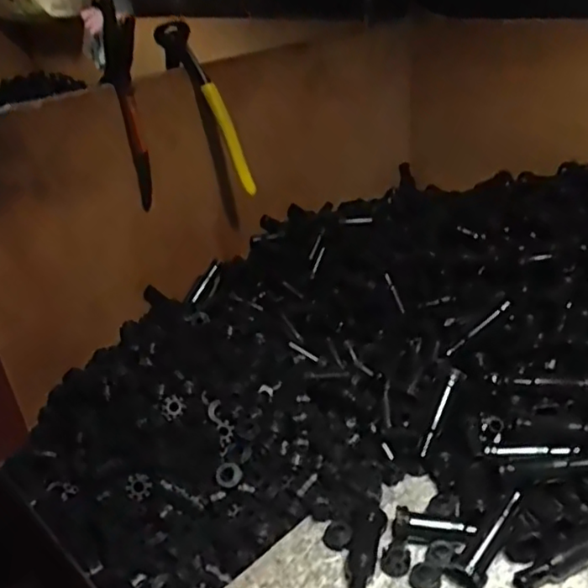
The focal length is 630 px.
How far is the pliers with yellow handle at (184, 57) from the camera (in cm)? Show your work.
Opposite edges: (168, 21), (250, 195)
Actual size ≈ 17.3 cm
Apparent size = sqrt((250 - 168)^2 + (195 - 21)^2) = 192 px
Distance = focal length * actual size / apparent size = 630 * 17.3 / 192 = 56.8 cm
